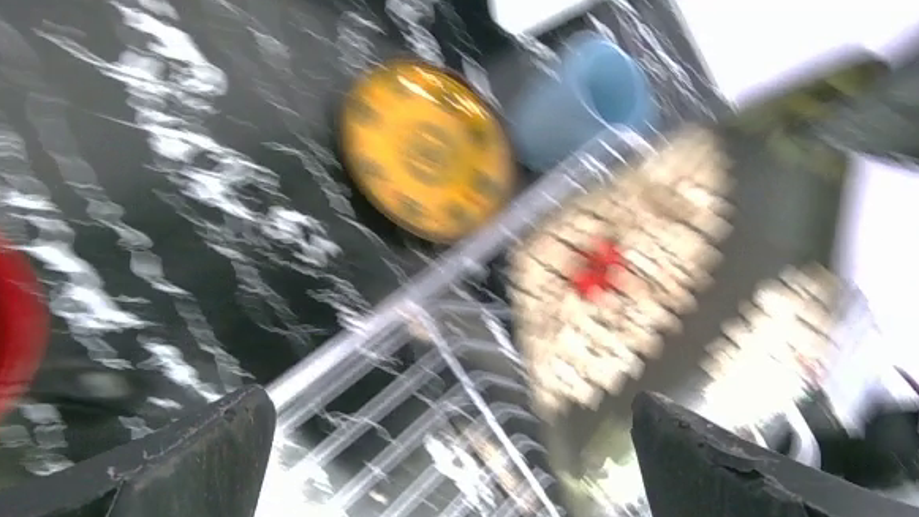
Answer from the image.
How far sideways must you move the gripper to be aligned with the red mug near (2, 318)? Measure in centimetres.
The lateral offset of the red mug near (2, 318) from the gripper fingertips is 18.4 cm left.
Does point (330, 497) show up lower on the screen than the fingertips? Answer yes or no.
Yes.
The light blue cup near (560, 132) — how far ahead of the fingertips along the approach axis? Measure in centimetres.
The light blue cup near (560, 132) lies ahead of the gripper tips, along the gripper axis, by 34.5 cm.
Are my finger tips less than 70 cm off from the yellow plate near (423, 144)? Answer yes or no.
yes
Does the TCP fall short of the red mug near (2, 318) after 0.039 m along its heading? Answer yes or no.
yes
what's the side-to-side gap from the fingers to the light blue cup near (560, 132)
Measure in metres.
The side-to-side move that centers the gripper on the light blue cup near (560, 132) is 0.077 m right.
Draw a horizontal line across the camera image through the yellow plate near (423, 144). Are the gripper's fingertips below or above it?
In the camera image, the gripper's fingertips are below the yellow plate near (423, 144).
